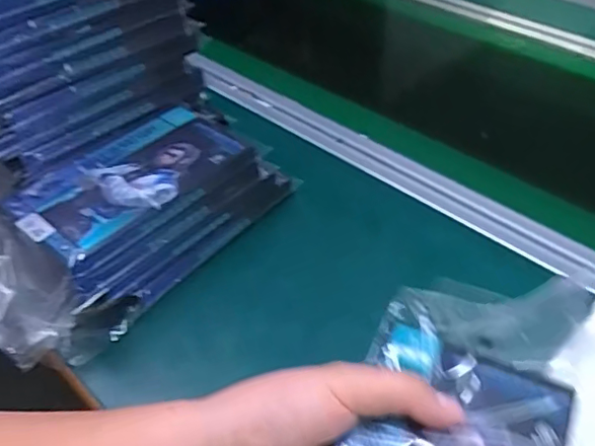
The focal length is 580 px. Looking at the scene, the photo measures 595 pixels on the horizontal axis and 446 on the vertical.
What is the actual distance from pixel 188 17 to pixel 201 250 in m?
0.189

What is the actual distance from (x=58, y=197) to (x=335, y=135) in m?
0.277

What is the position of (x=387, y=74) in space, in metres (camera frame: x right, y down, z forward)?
(0.147, -0.241, 0.941)

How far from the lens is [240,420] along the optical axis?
0.840 feet

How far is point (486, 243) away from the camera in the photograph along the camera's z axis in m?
0.471

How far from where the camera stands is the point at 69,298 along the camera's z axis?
1.268 feet

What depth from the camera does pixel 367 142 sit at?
0.572 meters

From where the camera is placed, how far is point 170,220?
1.363 ft

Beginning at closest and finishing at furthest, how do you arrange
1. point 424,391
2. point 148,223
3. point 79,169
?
point 424,391, point 148,223, point 79,169

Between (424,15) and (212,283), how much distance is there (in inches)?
22.85

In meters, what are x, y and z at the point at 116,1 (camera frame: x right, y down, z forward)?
(-0.134, -0.163, 0.432)

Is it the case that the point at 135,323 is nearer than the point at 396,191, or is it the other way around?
the point at 135,323

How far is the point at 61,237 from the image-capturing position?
0.390m

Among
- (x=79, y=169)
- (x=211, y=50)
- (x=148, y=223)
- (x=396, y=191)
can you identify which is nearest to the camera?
(x=148, y=223)

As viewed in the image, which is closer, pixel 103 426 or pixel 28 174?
pixel 103 426

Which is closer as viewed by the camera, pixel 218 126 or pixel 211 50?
pixel 218 126

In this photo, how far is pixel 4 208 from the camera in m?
0.413

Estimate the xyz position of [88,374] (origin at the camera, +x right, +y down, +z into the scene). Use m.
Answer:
(-0.141, 0.103, 0.398)

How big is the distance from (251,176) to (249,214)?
0.109 ft

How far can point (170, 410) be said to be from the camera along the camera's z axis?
27.5 centimetres

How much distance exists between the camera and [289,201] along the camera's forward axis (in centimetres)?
50.1

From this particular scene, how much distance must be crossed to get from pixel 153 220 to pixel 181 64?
0.157 metres

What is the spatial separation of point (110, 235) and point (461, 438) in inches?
9.83
